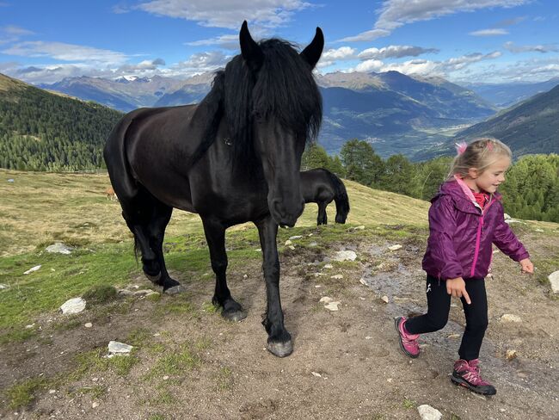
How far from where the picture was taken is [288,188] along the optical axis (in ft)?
11.6

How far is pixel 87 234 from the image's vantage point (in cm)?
2286

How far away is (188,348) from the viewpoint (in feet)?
15.4

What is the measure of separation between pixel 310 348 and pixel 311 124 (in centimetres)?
298

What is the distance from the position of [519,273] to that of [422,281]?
2051mm

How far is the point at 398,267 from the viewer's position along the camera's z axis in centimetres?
784

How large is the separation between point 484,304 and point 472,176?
4.84 ft

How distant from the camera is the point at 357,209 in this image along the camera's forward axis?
43.0 metres

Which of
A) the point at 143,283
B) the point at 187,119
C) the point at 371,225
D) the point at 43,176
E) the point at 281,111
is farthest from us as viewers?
the point at 43,176

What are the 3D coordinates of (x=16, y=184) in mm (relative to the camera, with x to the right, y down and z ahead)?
(-31821, -3073, 42219)

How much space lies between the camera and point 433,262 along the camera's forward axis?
152 inches

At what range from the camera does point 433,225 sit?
3.89 metres

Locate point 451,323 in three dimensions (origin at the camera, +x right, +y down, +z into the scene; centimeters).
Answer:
(274, 180, 556)

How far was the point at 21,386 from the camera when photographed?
13.0ft

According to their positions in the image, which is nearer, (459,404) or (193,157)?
(459,404)

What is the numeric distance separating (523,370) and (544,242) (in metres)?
6.26

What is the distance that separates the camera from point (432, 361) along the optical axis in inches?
176

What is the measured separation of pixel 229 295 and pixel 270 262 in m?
1.19

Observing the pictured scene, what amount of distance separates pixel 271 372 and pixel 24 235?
2273 centimetres

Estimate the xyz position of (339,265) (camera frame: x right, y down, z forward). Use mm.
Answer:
(1304, 1210, 7605)

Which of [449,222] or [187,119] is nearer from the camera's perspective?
[449,222]

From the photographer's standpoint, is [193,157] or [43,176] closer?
[193,157]

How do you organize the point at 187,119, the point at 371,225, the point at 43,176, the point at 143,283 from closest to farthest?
the point at 187,119 → the point at 143,283 → the point at 371,225 → the point at 43,176
